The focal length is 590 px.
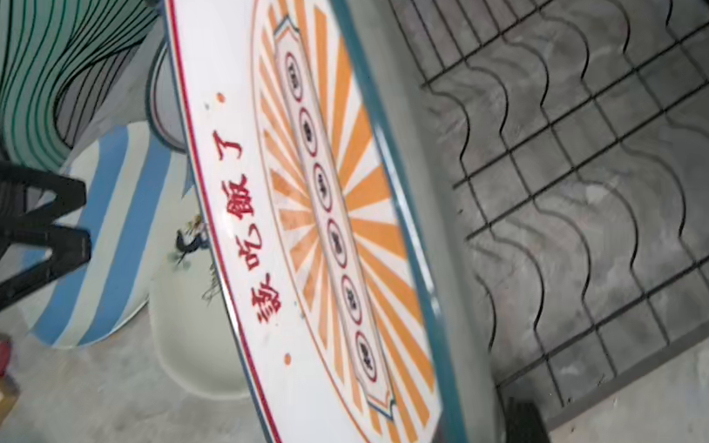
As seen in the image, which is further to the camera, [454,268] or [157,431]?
[157,431]

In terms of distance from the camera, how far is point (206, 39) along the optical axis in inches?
8.28

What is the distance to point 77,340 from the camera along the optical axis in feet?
1.993

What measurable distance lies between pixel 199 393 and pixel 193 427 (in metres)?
0.037

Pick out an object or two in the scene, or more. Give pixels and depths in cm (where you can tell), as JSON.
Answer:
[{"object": "orange-sunburst plate", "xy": [316, 171], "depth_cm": 18.4}, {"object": "black wire dish rack", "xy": [623, 142]}]

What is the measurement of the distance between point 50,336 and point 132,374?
0.102 m

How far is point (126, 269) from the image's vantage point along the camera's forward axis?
1.995ft

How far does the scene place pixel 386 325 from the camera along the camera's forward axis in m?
0.162

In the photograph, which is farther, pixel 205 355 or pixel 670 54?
pixel 205 355

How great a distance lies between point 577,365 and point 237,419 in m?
0.261

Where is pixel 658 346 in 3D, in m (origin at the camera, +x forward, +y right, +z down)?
(0.344, 0.184, 0.072)

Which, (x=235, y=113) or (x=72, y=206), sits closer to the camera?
(x=235, y=113)

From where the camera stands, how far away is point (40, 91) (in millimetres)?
727

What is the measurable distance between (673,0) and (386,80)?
15.91 inches

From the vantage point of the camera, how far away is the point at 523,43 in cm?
43.6

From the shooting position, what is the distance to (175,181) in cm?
61.1

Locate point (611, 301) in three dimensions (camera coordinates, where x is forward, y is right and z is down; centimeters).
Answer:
(36.4, 16.5, 4.8)

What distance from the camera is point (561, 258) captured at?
0.388 m
